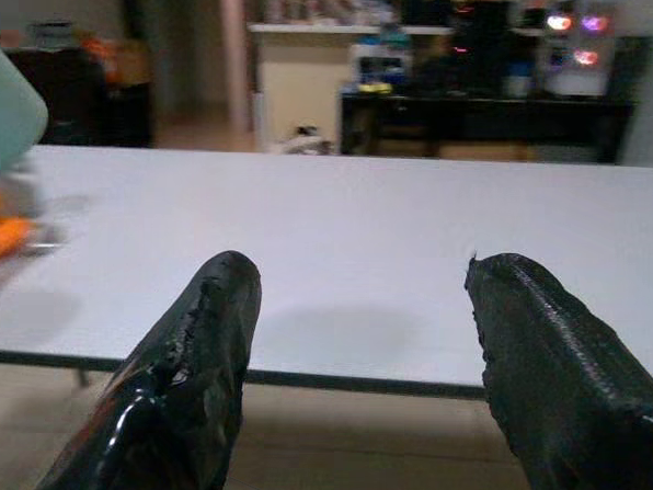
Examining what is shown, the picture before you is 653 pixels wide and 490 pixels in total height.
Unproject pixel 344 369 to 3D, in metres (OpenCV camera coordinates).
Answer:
(0.014, 0.099, 0.358)

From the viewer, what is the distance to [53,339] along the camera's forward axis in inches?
15.39

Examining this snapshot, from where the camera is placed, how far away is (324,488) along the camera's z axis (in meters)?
0.863

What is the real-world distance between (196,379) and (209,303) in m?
0.015

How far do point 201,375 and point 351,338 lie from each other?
13.23 inches

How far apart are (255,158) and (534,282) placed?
2.727ft

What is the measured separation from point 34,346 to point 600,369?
17.13 inches

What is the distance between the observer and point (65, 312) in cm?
42.3

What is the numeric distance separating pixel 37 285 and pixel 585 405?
0.523 meters

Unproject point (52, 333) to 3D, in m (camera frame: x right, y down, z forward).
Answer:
(-0.242, 0.078, 0.398)

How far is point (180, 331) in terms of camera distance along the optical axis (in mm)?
67

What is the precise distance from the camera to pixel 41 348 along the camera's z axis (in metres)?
0.381

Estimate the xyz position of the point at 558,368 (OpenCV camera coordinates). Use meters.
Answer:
(0.035, 0.019, 0.066)

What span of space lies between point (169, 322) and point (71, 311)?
41.9cm

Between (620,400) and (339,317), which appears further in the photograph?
(339,317)

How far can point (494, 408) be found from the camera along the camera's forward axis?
86 millimetres

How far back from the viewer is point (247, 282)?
0.091 m

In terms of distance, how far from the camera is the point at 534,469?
0.238 feet

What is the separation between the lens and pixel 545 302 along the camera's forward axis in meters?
0.074

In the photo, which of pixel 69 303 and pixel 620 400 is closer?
pixel 620 400

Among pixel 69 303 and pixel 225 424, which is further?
pixel 69 303
